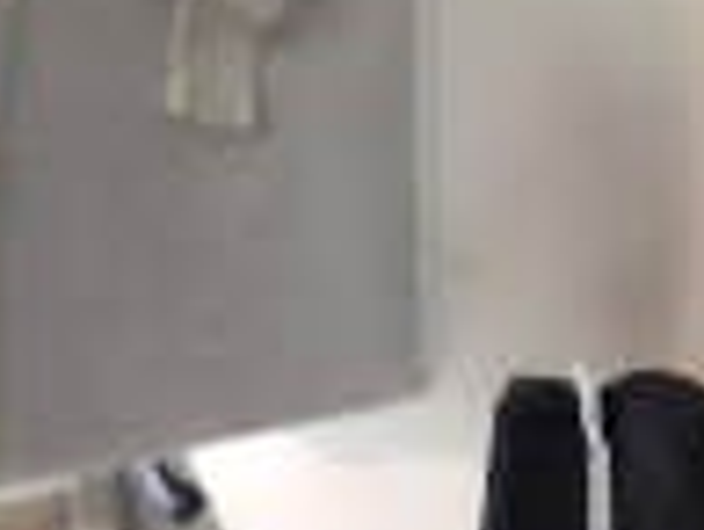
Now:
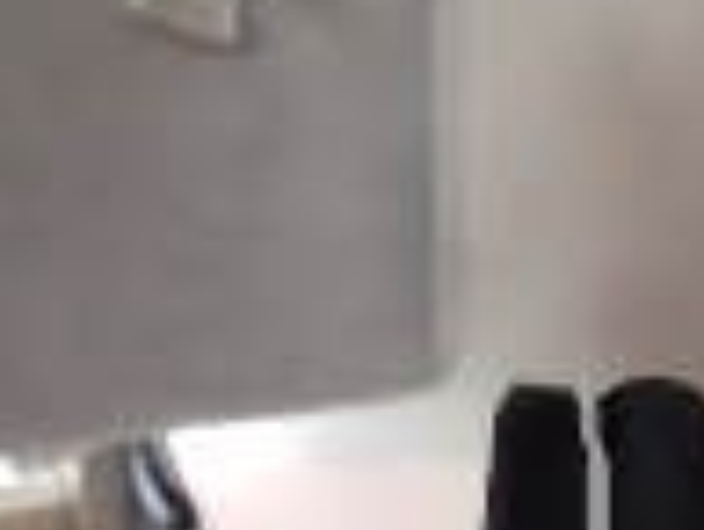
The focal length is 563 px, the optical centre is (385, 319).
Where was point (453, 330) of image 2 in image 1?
[434, 351]
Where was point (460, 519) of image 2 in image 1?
[459, 514]
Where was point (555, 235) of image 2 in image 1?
[517, 277]
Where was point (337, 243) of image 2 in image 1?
[338, 289]
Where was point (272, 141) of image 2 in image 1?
[285, 211]
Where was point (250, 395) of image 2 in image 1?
[273, 417]
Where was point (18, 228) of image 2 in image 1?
[95, 304]
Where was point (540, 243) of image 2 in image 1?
[505, 282]
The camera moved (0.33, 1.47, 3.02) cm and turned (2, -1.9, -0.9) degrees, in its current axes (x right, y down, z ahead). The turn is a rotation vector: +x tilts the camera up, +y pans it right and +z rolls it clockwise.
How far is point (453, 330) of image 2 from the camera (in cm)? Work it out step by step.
In image 1: (434, 351)
Lens distortion: small
Without the rotation = (434, 351) rotated by (-2, 1.9, 0.9) degrees = (452, 372)
Parallax in y = 372 - 330 = 42 px
Pixels from centre = 372 - 319 = 53 px
Depth = (focal length * move down - pixels from centre * move ahead) / parallax = (563 * 1.47 - 53 * 3.02) / 42 = (827.61 - 160.06) / 42 = 667.55 / 42 = 15.9 cm
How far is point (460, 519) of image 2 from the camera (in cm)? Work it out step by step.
In image 1: (459, 514)
Lens distortion: too large to triangulate
Depth by eye: about 15.4 cm
